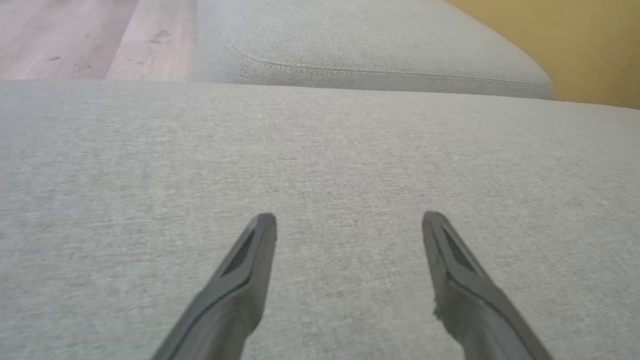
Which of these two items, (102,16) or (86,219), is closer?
(86,219)

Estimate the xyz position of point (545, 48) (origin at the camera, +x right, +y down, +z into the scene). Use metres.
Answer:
(0.428, -0.251, 0.674)

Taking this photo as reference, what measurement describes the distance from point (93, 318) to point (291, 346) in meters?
0.065

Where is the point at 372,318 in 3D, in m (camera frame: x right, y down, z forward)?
(0.020, 0.051, 0.134)

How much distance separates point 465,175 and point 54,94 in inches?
10.50

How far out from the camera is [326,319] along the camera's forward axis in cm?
13.1

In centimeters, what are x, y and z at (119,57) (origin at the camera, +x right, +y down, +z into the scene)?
(-60.6, -37.4, 116.8)

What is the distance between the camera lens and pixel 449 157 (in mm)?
232

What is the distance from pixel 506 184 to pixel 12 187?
0.251 metres

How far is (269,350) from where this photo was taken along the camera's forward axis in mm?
121

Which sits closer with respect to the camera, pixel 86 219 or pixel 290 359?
pixel 290 359

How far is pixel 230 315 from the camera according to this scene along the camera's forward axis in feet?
0.248

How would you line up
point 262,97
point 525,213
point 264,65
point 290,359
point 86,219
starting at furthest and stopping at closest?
point 264,65 > point 262,97 > point 525,213 > point 86,219 > point 290,359

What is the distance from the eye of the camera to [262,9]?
55.0cm

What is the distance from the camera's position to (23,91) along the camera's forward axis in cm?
25.0

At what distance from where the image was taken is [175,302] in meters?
0.131

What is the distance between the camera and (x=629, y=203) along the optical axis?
22.1cm

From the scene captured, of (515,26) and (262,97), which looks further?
(515,26)

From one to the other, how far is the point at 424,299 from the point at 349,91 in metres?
0.223

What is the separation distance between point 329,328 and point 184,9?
5.824 feet

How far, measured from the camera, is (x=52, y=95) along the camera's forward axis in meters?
0.249

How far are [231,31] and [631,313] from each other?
1.689ft

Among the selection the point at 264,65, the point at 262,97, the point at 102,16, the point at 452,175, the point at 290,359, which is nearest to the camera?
the point at 290,359
